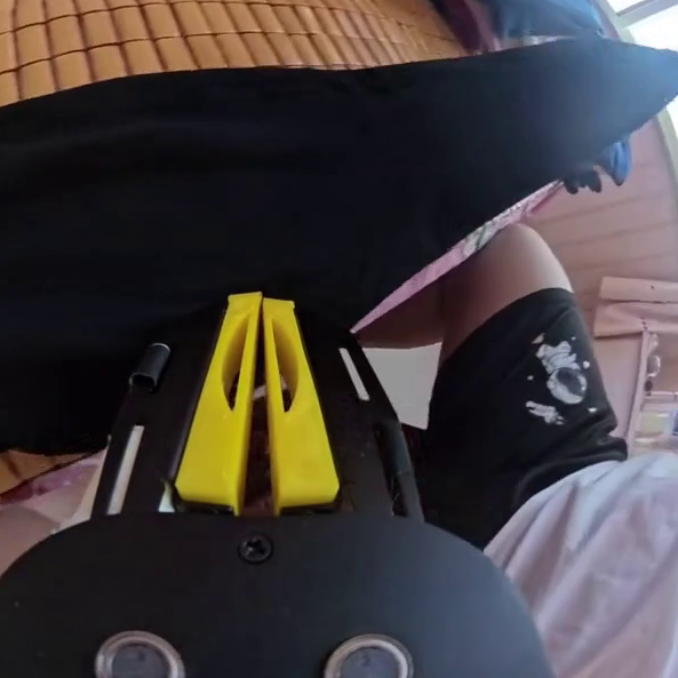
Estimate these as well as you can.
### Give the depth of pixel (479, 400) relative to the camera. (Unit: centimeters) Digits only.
29.5

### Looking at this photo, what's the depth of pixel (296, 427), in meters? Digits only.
0.077

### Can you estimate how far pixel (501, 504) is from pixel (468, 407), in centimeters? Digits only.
10.2

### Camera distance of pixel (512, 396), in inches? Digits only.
10.9

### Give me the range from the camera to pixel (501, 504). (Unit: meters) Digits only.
0.219

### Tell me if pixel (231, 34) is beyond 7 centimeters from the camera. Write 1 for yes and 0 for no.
1

